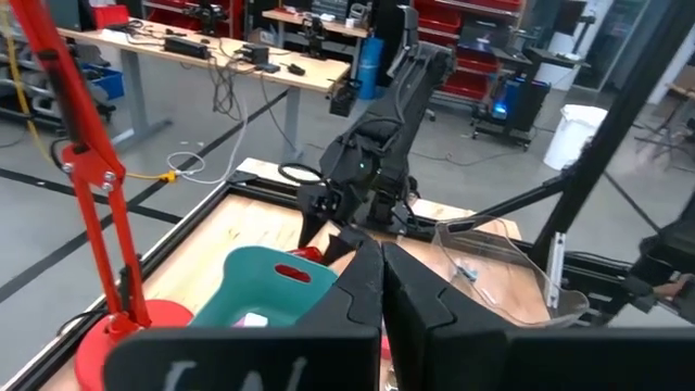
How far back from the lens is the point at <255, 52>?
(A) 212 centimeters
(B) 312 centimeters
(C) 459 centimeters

(A) 212 centimeters

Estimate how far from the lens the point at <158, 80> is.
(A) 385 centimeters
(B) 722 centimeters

(A) 385 centimeters

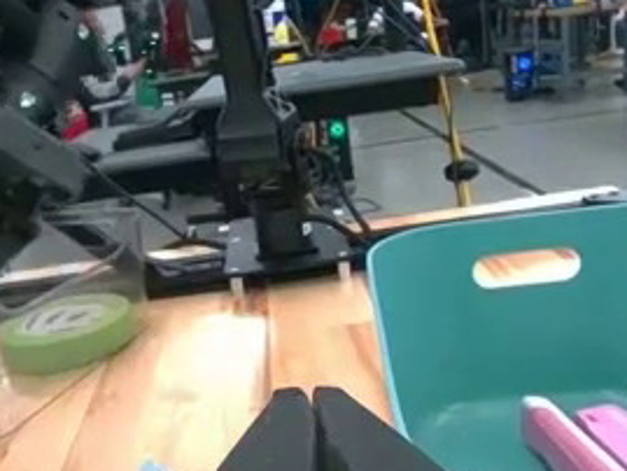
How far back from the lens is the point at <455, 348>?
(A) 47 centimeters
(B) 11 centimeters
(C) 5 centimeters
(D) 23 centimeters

(A) 47 centimeters

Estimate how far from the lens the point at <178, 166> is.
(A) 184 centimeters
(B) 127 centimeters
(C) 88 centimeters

(B) 127 centimeters

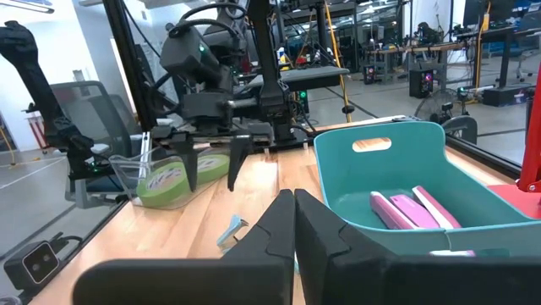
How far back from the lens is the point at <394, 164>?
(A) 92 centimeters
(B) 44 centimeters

(B) 44 centimeters

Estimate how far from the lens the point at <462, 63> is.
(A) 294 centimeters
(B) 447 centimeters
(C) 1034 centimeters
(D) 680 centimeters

(B) 447 centimeters

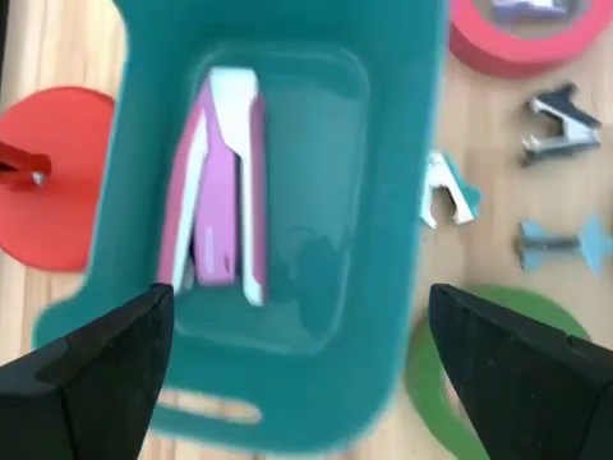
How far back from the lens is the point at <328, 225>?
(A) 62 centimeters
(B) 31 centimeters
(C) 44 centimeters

(B) 31 centimeters

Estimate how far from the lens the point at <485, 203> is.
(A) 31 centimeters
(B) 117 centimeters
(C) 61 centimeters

(A) 31 centimeters

